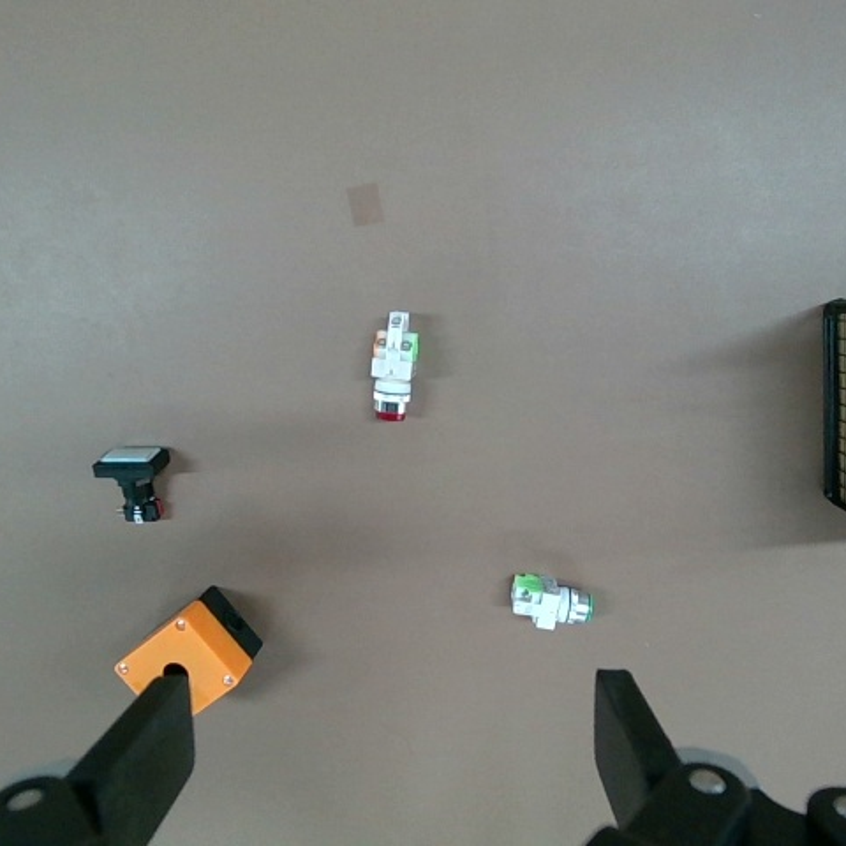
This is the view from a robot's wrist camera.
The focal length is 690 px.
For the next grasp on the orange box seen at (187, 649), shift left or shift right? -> Should be left.
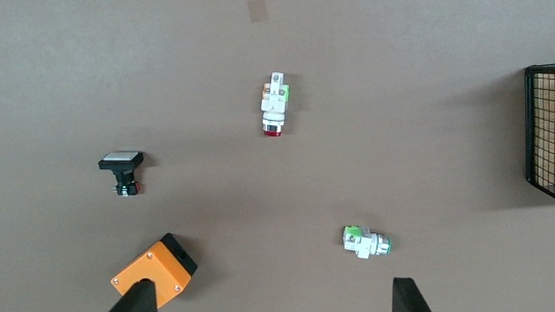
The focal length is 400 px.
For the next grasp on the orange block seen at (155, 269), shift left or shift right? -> Should be left.
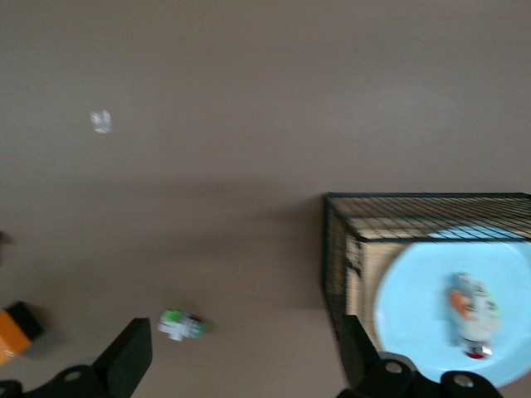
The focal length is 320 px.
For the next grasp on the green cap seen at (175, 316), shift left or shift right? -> Should be left.
